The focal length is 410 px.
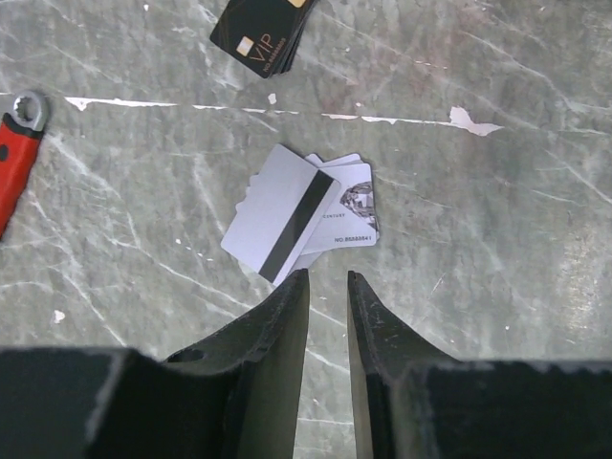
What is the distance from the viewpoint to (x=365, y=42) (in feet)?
0.87

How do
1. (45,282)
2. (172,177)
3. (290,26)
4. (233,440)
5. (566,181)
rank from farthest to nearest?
(45,282) → (172,177) → (290,26) → (566,181) → (233,440)

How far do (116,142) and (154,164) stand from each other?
0.126 feet

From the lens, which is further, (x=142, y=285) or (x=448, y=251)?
(x=142, y=285)

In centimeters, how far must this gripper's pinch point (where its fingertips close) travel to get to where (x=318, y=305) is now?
14.6

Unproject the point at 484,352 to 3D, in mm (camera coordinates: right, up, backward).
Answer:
(116, -80, -257)

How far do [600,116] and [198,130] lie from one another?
263 mm

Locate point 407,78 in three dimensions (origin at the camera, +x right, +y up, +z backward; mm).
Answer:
(65, 96, -258)

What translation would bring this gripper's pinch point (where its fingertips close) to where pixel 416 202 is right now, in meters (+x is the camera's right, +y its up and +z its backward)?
(0.064, 0.036, -0.114)

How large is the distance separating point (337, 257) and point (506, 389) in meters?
0.25

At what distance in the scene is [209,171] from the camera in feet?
1.01

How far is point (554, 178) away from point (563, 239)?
0.04m

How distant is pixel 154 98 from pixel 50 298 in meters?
0.19

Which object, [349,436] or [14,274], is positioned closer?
[349,436]

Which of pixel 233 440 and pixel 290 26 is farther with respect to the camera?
pixel 290 26

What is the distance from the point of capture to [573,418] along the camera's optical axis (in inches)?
1.13

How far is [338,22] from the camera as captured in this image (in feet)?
0.88

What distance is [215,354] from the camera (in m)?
0.08

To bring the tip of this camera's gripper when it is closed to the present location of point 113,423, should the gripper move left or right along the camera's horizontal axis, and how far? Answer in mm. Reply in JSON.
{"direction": "left", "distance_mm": 23}

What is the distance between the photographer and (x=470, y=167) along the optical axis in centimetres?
25.1

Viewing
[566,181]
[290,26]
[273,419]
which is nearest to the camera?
[273,419]

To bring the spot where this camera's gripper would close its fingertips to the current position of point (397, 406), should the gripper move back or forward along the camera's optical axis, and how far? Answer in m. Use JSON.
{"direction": "back", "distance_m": 0.105}

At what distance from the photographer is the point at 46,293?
36.9 cm

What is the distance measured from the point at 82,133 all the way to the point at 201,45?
12.2 centimetres

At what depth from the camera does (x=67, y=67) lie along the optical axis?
34.1cm

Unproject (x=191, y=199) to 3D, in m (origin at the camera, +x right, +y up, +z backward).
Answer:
(-0.084, 0.022, -0.316)

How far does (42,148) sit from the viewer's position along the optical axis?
14.02 inches
